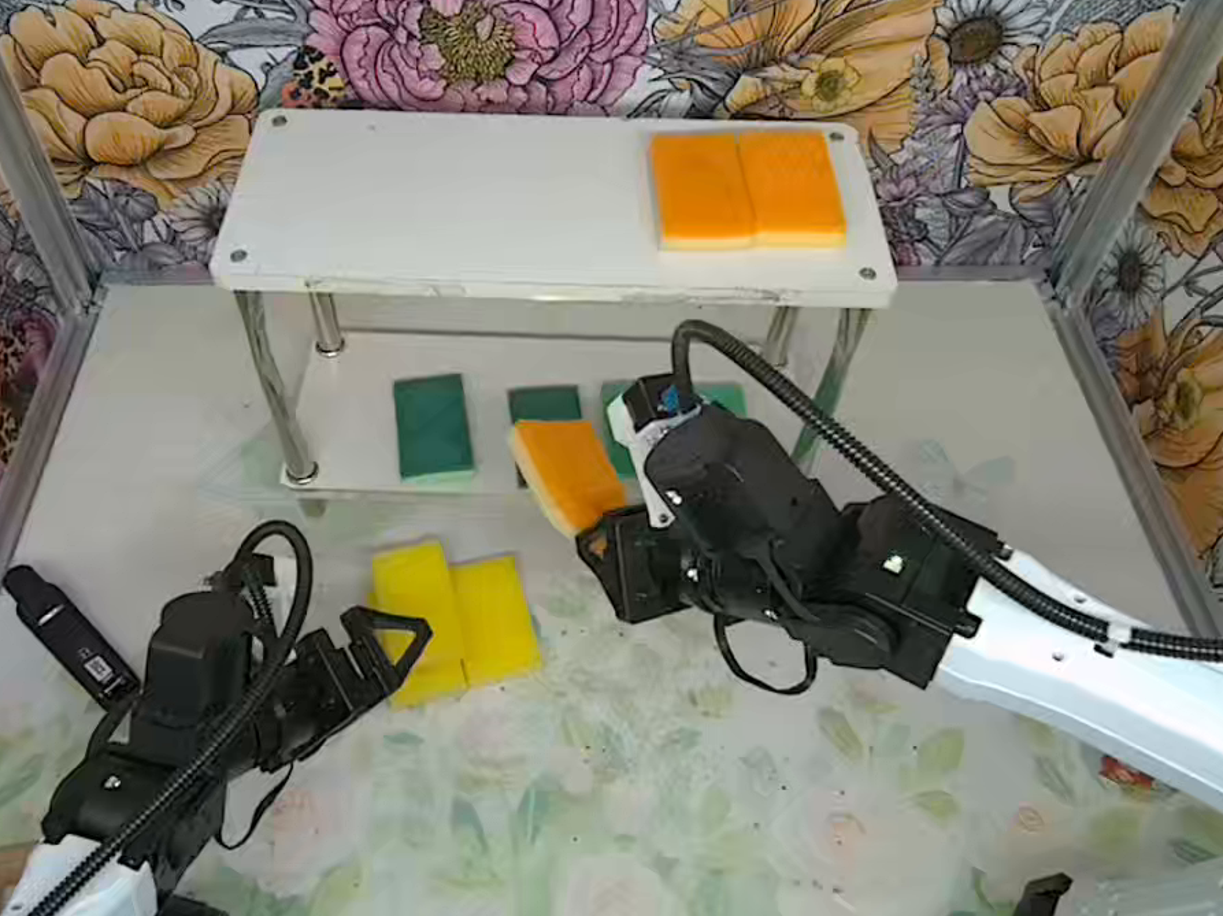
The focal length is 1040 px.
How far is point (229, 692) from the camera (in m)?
0.648
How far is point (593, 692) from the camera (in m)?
0.917
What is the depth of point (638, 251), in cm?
79.1
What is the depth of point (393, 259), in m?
0.767
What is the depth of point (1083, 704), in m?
0.464
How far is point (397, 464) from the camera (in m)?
0.977
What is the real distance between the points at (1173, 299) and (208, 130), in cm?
105.1
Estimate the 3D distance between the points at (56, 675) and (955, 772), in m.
0.777
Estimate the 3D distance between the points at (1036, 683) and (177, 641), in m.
0.467
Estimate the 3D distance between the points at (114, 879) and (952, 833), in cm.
63.8
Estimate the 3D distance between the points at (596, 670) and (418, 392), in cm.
30.9
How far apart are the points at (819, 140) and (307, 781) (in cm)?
67.2
